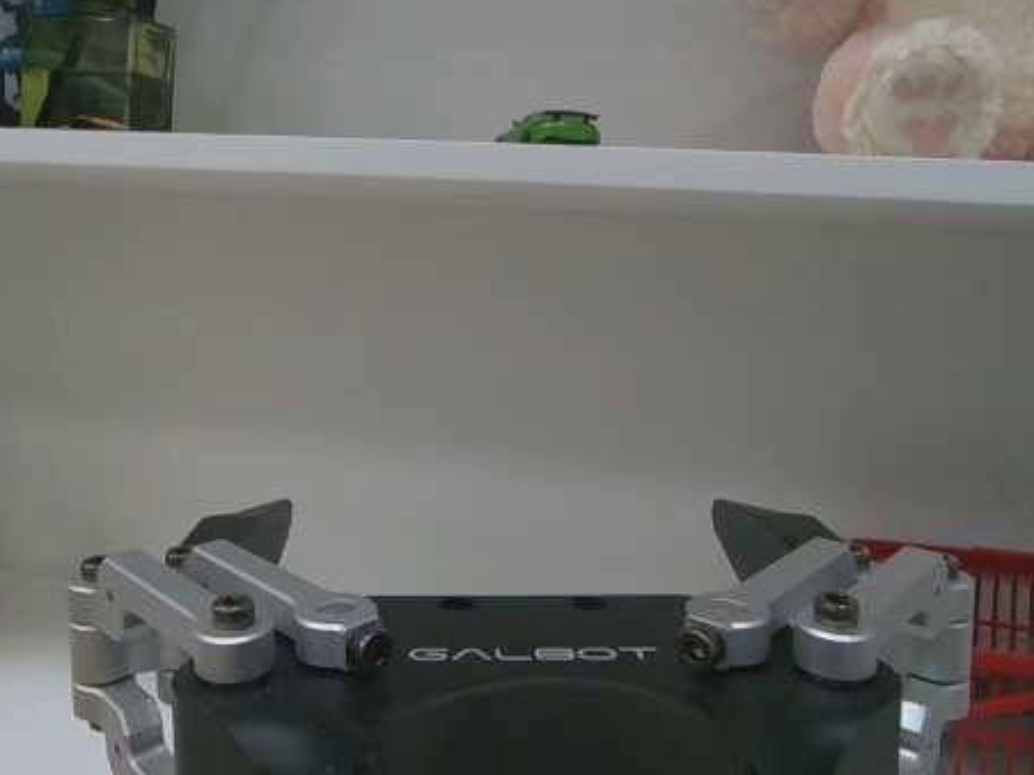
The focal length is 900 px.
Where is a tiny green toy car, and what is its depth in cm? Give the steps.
Pixel: (549, 127)
Endpoints: (512, 126), (597, 129)
Size in pixels = √((597 - 512)² + (129 - 126)²) = 85 px
Physical size ≈ 4.5 cm
Depth = focal length × physical size / size in pixels = 900 × 4.5 / 85 = 47.6 cm
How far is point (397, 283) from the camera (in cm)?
67.6
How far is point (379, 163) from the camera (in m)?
0.430
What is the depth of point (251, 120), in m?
0.699
